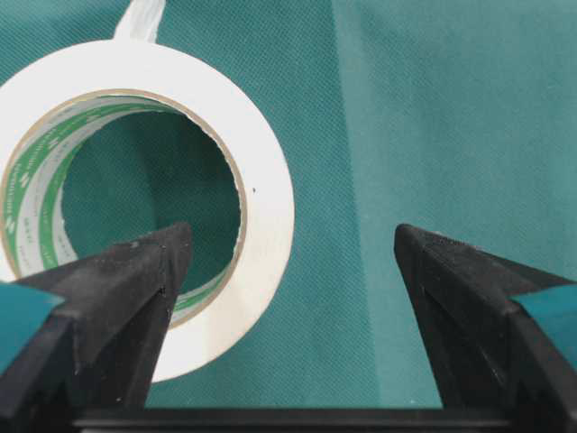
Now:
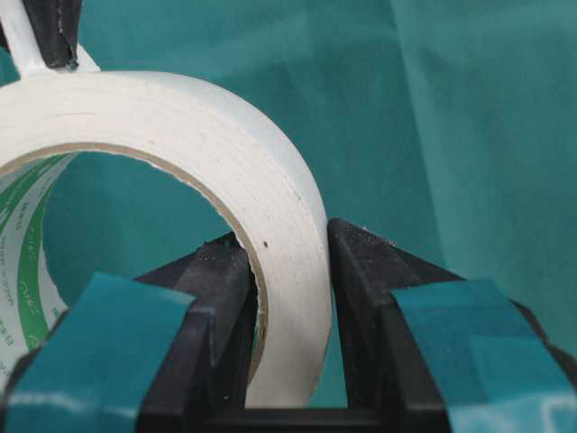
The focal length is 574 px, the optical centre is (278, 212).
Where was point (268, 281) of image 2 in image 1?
moved
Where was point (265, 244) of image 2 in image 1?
moved
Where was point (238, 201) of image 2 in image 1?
moved
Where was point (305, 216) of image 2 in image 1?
moved
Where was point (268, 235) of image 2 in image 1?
moved
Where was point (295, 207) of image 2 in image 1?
moved
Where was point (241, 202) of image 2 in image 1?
moved
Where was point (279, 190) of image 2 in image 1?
moved
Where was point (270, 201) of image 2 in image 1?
moved
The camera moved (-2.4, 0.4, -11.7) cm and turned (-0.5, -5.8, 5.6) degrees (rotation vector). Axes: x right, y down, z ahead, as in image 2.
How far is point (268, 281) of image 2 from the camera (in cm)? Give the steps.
Same point in image 1: it moved, so can't triangulate
Estimated depth ~ 12.7 cm
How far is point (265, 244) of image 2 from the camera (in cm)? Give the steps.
Same point in image 1: it moved, so can't triangulate
Estimated depth ~ 12.6 cm
